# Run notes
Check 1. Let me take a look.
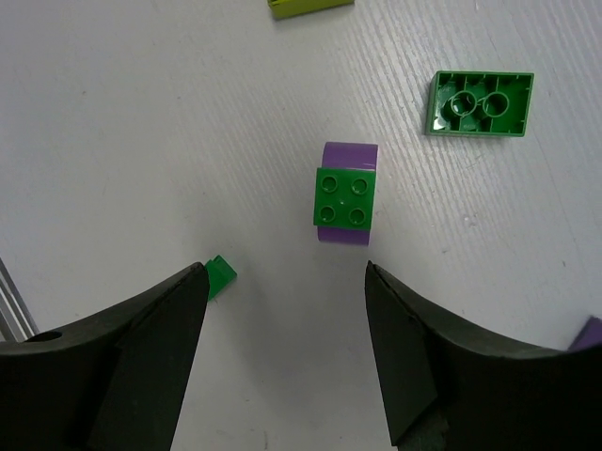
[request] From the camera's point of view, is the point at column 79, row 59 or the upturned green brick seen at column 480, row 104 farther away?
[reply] The point at column 79, row 59, it's more distant.
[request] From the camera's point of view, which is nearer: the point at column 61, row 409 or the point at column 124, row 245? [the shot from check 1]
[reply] That would be the point at column 61, row 409.
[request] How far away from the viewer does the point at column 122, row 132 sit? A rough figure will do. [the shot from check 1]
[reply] Its depth is about 26 centimeters.
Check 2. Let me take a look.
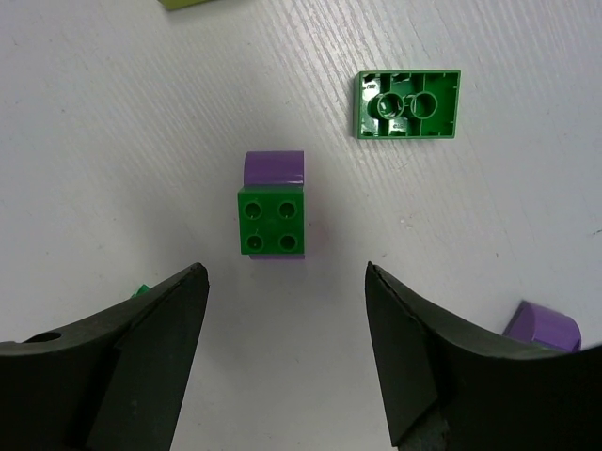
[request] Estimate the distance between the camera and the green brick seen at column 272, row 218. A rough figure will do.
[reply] 18 centimeters from the camera.
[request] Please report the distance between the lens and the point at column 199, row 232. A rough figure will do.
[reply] The point at column 199, row 232 sits about 22 centimeters away.
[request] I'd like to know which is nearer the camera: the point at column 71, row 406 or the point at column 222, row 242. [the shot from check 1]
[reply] The point at column 71, row 406.
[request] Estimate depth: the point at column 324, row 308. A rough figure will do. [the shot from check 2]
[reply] Its depth is about 23 centimeters.
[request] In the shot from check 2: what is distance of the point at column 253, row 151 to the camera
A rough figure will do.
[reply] Approximately 20 centimeters.
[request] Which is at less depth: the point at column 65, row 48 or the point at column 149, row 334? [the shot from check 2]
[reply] The nearer one is the point at column 149, row 334.
